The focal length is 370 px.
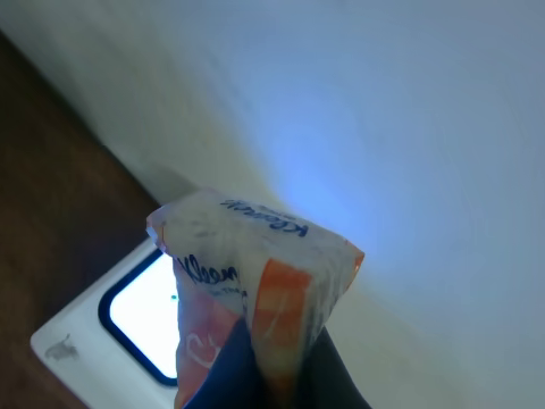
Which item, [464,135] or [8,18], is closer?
[464,135]

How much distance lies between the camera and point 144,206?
12.62 inches

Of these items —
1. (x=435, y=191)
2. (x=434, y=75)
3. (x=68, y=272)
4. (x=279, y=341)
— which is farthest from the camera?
(x=68, y=272)

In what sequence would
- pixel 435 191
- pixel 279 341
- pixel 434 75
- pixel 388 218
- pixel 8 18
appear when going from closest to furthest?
pixel 279 341 < pixel 434 75 < pixel 435 191 < pixel 388 218 < pixel 8 18

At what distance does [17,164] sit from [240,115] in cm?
17.3

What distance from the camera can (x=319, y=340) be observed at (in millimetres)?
80

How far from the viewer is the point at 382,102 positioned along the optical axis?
190 millimetres

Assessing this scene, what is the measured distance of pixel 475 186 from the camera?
0.630 feet

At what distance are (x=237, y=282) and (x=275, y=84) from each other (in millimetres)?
157

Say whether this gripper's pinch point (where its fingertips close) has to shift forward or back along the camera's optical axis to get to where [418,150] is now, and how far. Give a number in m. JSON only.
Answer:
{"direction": "forward", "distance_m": 0.100}

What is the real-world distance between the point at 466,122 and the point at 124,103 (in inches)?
9.23

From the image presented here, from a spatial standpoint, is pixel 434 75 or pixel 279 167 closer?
pixel 434 75

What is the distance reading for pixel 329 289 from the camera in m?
0.078

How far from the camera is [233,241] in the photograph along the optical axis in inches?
3.40

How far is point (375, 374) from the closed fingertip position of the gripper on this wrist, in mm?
275

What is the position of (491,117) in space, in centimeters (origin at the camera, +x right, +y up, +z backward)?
(10.2, 4.1, -17.0)

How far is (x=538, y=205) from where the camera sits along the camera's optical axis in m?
0.182

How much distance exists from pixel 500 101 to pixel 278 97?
4.46 inches

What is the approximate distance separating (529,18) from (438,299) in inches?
6.74

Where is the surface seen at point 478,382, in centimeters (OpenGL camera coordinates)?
(15.4, -13.3, -27.2)

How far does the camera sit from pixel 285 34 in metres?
0.194

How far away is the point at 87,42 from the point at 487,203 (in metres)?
0.281

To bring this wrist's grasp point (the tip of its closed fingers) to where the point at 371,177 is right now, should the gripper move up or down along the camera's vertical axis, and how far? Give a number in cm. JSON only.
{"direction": "up", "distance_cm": 5.0}

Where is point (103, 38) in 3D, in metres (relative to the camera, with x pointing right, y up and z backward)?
(-0.116, 0.115, -0.254)

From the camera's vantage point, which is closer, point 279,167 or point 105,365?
point 105,365

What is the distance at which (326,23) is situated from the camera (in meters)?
0.181

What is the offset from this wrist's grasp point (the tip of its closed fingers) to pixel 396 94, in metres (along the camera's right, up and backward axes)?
(0.062, 0.090, -0.090)
